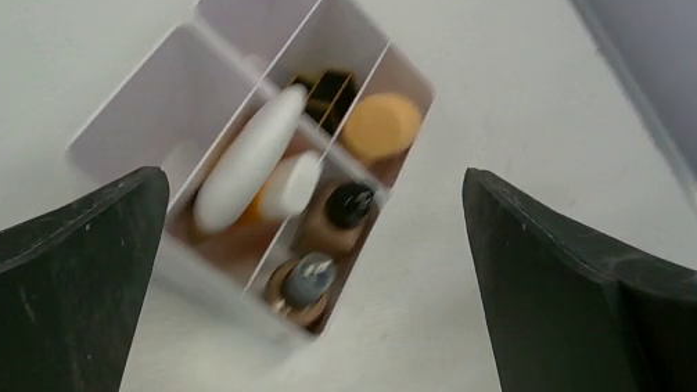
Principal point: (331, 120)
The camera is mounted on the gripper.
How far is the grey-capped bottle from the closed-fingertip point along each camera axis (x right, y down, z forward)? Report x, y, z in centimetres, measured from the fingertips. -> -0.8, 6.1, 11.8
